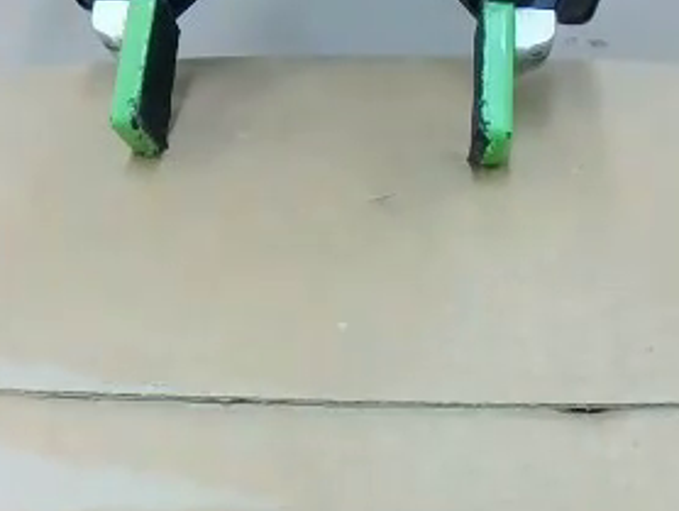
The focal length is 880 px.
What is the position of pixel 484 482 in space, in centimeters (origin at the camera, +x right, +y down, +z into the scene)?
(2.9, 4.5, 17.1)

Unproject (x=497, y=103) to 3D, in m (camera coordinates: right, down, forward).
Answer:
(0.038, -0.037, 0.213)

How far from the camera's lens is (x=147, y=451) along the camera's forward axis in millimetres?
180

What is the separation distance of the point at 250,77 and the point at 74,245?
3.04 inches

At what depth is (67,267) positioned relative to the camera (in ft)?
0.703

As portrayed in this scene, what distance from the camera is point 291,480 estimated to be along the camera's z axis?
174 mm

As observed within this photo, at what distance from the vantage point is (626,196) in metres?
0.221

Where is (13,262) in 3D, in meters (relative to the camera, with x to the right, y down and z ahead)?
(-0.084, 0.001, 0.217)

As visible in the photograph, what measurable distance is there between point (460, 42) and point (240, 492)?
1.046 ft

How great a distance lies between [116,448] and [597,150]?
0.479 feet

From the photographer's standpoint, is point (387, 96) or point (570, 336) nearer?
point (570, 336)

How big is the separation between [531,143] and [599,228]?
35 mm

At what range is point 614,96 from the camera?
24.8cm

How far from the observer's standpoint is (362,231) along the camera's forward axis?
21.7cm

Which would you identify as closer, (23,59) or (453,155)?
(453,155)

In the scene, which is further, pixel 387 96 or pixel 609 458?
pixel 387 96

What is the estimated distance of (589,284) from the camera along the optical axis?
0.202 m

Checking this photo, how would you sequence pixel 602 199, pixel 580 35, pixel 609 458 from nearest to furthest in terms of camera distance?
pixel 609 458 < pixel 602 199 < pixel 580 35

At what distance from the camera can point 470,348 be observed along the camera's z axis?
192mm

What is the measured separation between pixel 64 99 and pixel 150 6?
5.1cm

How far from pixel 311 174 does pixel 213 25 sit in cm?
25.6

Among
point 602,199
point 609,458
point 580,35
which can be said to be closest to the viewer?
point 609,458

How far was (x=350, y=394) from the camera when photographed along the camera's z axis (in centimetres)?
18.6
